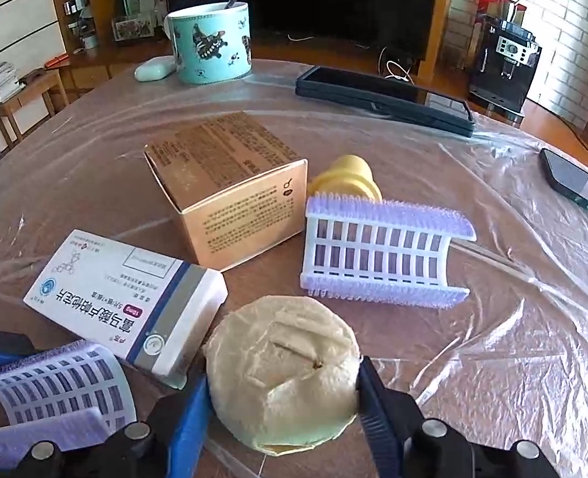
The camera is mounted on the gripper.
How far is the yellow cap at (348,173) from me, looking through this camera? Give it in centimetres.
I'd say 15.0 centimetres.
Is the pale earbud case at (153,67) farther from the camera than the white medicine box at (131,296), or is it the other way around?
The pale earbud case is the farther one.
